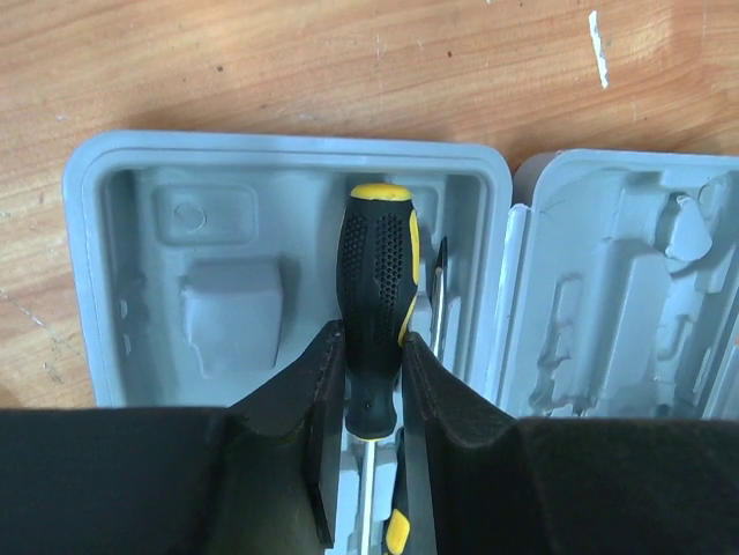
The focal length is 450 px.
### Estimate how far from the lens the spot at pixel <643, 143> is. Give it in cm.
17.8

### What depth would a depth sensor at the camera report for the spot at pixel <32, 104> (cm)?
11.4

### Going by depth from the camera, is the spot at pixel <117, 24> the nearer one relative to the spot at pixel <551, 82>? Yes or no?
Yes

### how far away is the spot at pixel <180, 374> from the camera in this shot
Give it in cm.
14.2

